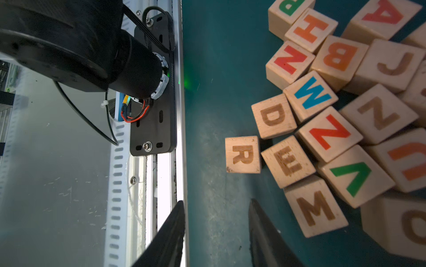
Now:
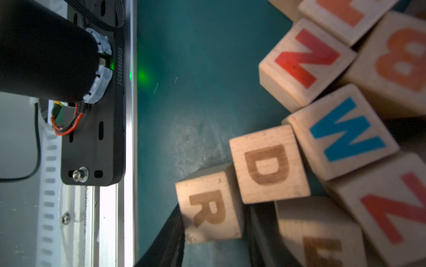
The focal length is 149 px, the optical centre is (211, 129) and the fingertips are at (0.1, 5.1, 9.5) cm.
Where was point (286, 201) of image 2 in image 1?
[282, 135]
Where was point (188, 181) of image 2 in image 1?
[233, 138]
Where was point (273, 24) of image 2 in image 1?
[273, 43]
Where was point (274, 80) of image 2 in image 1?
[274, 72]
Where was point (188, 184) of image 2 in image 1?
[233, 139]
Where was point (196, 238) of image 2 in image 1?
[232, 169]
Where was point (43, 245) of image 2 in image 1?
[112, 204]
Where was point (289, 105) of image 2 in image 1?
[282, 85]
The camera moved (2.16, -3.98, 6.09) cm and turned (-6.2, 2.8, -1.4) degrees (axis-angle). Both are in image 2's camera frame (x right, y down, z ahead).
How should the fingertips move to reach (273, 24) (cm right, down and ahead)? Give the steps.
In image 1: (273, 43)
Lens distortion: small
Corrected for the turn = (273, 43) rotated by (6.2, -2.8, 1.4) degrees = (271, 24)
Disparity in x = 271 − 273 = -2 px, too small to triangulate
Depth ≈ 10.3 cm
Right of the camera ≈ 4.3 cm
Down from the camera ≈ -6.7 cm
From the fingertips = (right, down, depth) − fingertips = (4.3, -6.7, 10.3) − (0.1, 5.1, 9.5) = (4.2, -11.8, 0.8) cm
If I closed now, would that point be between the fingertips? no
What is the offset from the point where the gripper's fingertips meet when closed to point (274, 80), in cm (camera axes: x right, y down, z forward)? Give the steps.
In image 1: (274, 72)
Lens distortion: small, but non-square pixels can throw off triangulation
Depth ≈ 7.7 cm
Right of the camera ≈ 3.2 cm
Down from the camera ≈ -2.3 cm
From the fingertips = (right, down, depth) − fingertips = (3.2, -2.3, 7.7) − (0.1, 5.1, 9.5) = (3.1, -7.4, -1.8) cm
If I closed now, would that point be between the fingertips? no
